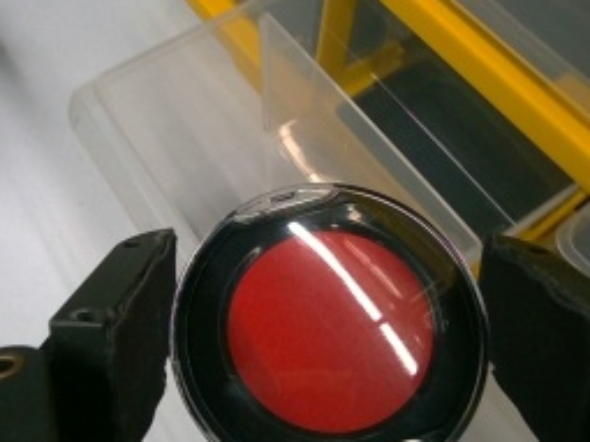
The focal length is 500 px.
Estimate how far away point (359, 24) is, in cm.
22.9
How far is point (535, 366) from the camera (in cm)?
8.0
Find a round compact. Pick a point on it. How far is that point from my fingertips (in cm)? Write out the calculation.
Where the fingertips would meet: at (316, 255), depth ≈ 11.2 cm
Round compact: at (329, 327), depth ≈ 8.6 cm
Forward = object depth − fingertip depth = 8.6 − 11.2 = -2.6 cm
Right of the fingertips ≈ 0.0 cm
Down from the fingertips ≈ 1.1 cm
Total distance = √(forward² + right² + down²) = √((-2.6)² + 0.0² + 1.1²) = 2.8 cm
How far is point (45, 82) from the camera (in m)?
0.289
